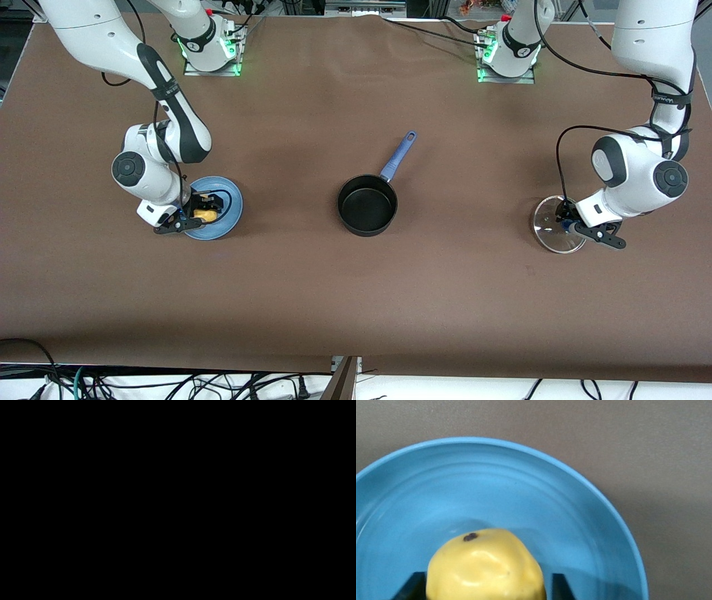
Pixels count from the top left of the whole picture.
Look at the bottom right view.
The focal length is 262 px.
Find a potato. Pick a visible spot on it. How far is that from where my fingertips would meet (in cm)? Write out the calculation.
Where the fingertips would meet: at (491, 583), depth ≈ 16.4 cm
Potato: at (486, 582), depth ≈ 11.8 cm
Ahead = object depth − fingertip depth = 11.8 − 16.4 = -4.6 cm
Right of the fingertips ≈ 0.1 cm
Down from the fingertips ≈ -1.7 cm
Total distance = √(ahead² + right² + down²) = √((-4.6)² + 0.1² + (-1.7)²) = 4.9 cm
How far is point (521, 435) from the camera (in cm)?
15.6
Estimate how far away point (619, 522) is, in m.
0.146
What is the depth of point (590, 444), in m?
0.155
